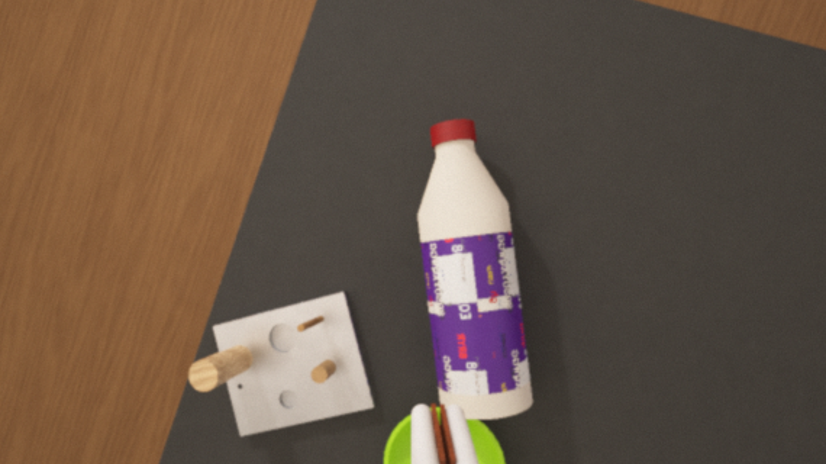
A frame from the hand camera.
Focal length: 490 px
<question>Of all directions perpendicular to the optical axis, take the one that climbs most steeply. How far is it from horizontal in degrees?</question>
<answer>8</answer>
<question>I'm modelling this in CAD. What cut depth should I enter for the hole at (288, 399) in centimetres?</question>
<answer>0.5</answer>
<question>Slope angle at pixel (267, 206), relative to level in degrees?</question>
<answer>0</answer>
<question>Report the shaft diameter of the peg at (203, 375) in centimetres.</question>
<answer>2.2</answer>
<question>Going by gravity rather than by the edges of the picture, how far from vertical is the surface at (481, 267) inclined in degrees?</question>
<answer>74</answer>
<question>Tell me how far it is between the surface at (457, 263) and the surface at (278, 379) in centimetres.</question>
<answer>17.4</answer>
